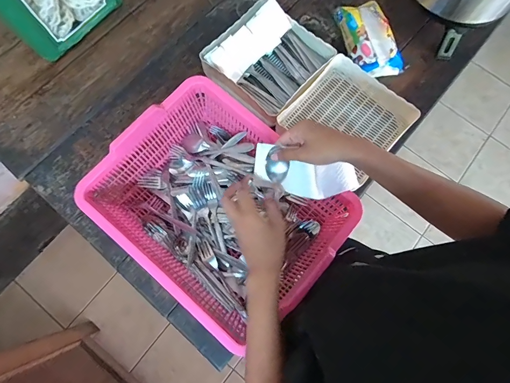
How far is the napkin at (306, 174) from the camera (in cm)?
50.1
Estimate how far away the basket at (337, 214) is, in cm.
56.8
